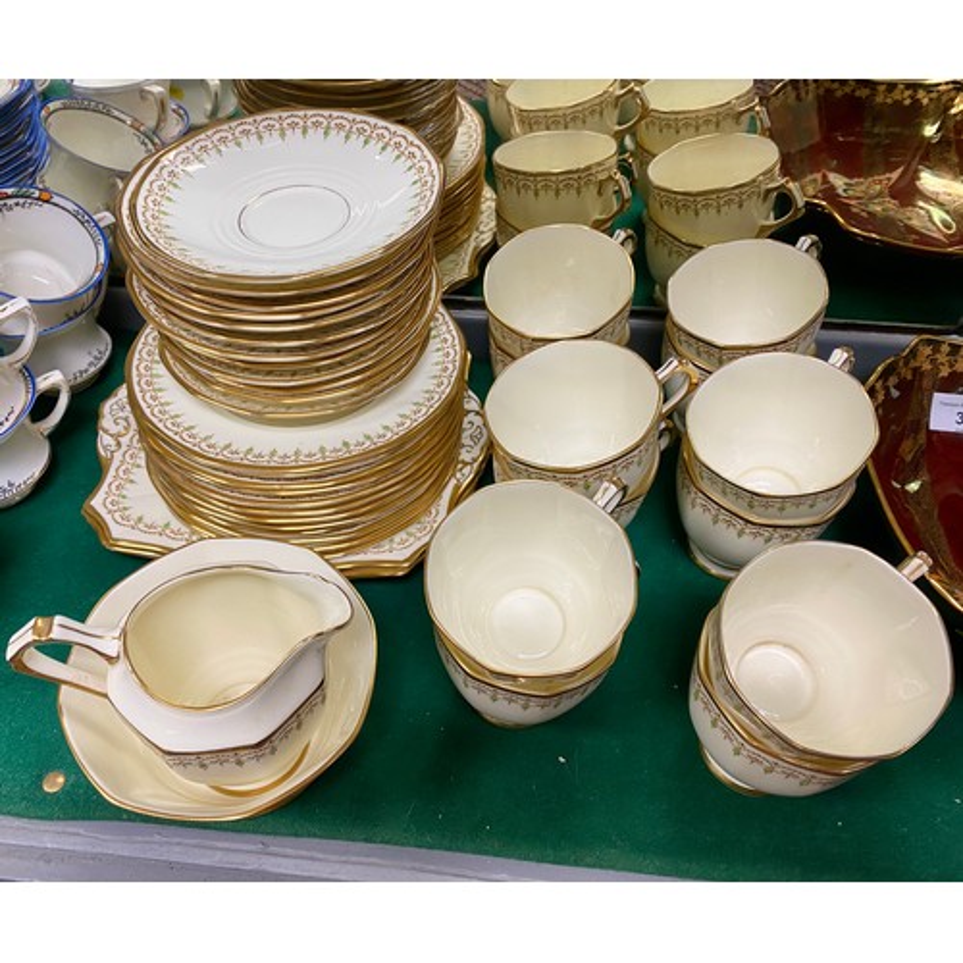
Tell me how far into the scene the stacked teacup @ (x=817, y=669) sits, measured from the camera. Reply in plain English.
The z-distance from the camera to the stacked teacup @ (x=817, y=669) is 53.5 centimeters.
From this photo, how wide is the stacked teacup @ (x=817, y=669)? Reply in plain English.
From the image, the width of the stacked teacup @ (x=817, y=669) is estimated at 9.6 centimeters.
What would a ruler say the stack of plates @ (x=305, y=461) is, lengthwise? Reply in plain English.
The actual length of the stack of plates @ (x=305, y=461) is close to 13.4 centimeters.
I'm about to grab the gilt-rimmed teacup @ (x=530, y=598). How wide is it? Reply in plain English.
The width of the gilt-rimmed teacup @ (x=530, y=598) is 9.2 centimeters.
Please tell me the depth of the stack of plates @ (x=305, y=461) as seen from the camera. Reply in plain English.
The stack of plates @ (x=305, y=461) lies at roughly 52.5 centimeters from the camera.
